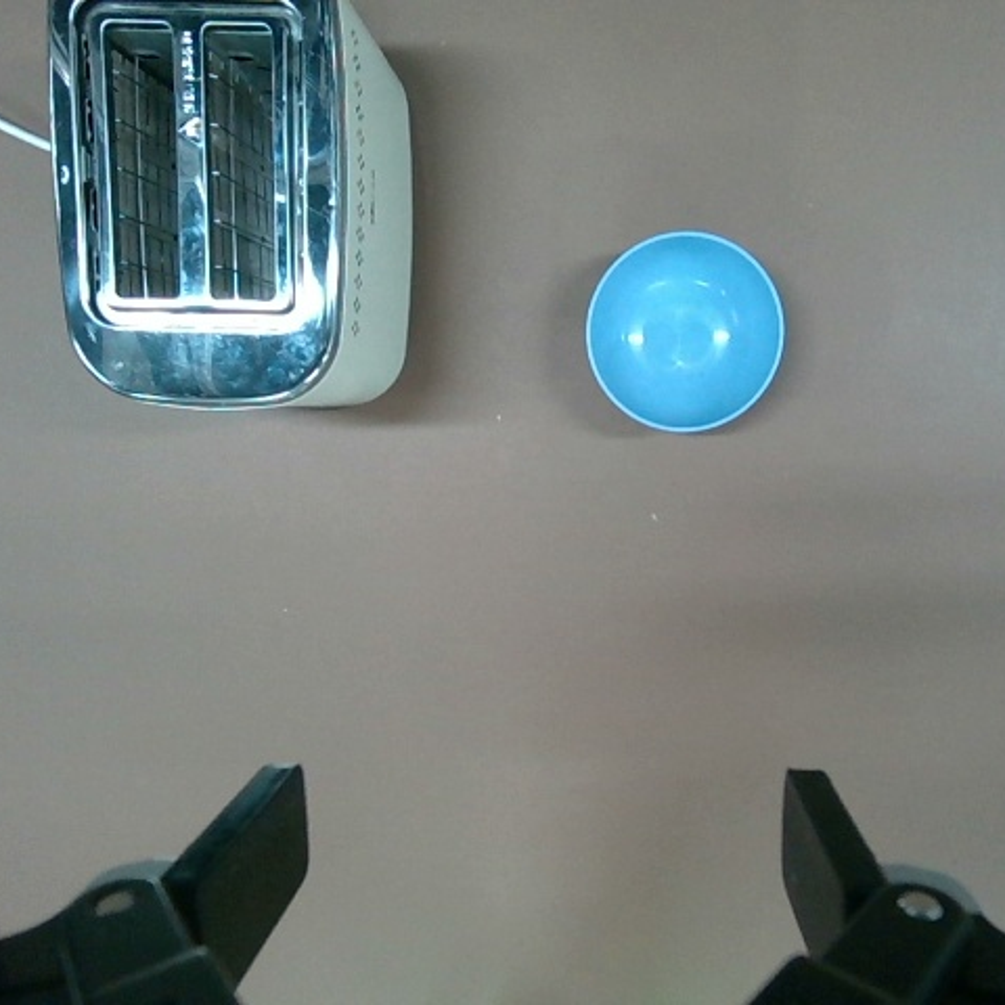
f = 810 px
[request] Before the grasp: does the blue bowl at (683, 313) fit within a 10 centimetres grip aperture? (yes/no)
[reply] No
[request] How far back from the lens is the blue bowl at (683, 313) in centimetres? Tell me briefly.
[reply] Close to 58.4 centimetres.
